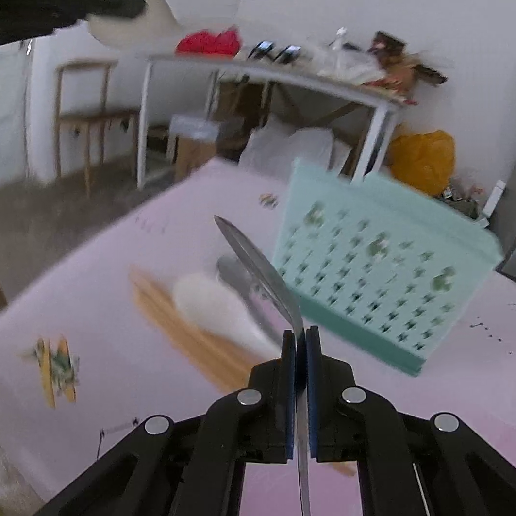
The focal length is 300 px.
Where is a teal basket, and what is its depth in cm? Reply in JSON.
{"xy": [378, 275], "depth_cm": 24.3}
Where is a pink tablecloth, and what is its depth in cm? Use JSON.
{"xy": [107, 324], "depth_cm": 23.3}
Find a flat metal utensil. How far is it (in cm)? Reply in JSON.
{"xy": [263, 270], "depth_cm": 12.4}
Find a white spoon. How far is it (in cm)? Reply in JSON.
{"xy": [218, 309], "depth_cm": 28.8}
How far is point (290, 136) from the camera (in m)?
1.473
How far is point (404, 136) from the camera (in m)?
1.627
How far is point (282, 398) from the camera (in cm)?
8.0
